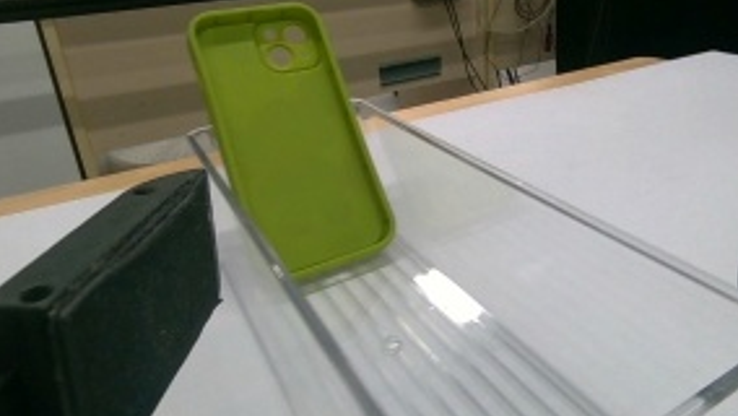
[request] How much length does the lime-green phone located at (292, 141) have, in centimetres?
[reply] 15.4 centimetres
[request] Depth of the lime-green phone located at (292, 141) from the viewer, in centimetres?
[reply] 30.6 centimetres
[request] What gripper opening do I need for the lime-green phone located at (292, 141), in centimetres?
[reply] 7.5 centimetres
